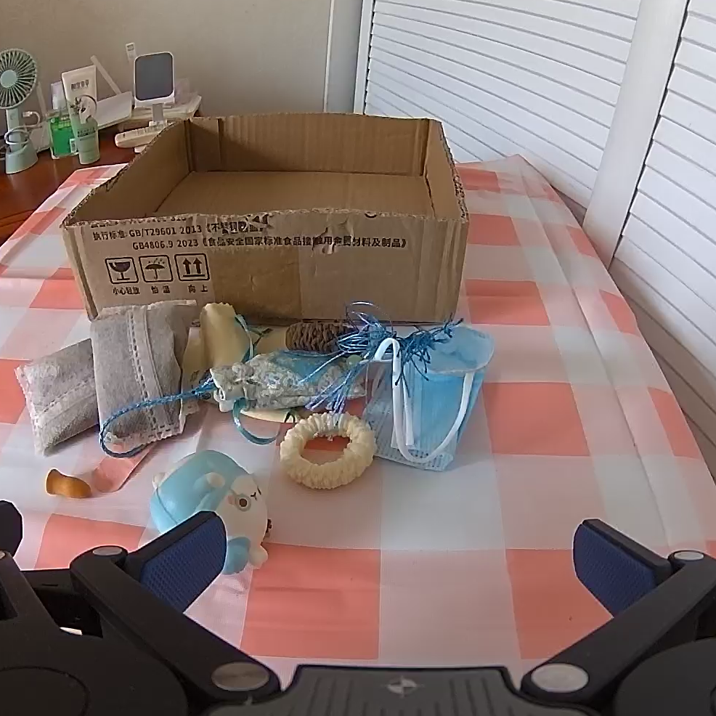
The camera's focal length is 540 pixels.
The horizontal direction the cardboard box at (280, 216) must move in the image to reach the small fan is left.
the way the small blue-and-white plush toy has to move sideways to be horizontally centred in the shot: right.
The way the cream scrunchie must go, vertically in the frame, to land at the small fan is up.
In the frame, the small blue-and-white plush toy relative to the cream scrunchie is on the left.
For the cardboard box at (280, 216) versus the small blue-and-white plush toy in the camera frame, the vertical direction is up.
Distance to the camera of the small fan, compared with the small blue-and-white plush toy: farther.
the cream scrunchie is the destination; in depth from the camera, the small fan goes closer
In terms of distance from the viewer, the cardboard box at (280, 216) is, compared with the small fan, closer.
